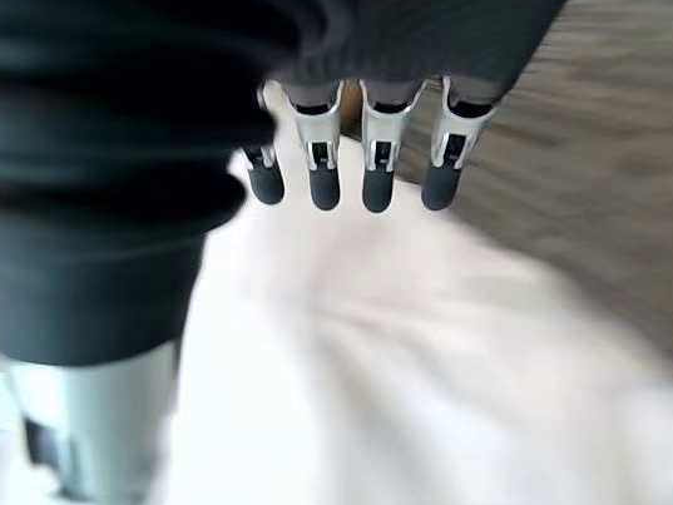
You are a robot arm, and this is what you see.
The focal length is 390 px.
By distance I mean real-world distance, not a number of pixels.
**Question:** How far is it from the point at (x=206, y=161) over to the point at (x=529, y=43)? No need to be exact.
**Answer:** Measured point to point, the point at (x=206, y=161) and the point at (x=529, y=43) are 6cm apart.

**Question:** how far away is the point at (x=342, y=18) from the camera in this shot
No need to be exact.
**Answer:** The point at (x=342, y=18) sits 6cm from the camera.

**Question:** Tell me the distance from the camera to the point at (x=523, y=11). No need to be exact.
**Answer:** Along the camera's viewing axis, the point at (x=523, y=11) is 7cm out.

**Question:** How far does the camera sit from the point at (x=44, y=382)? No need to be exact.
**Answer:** Measured from the camera, the point at (x=44, y=382) is 8cm away.

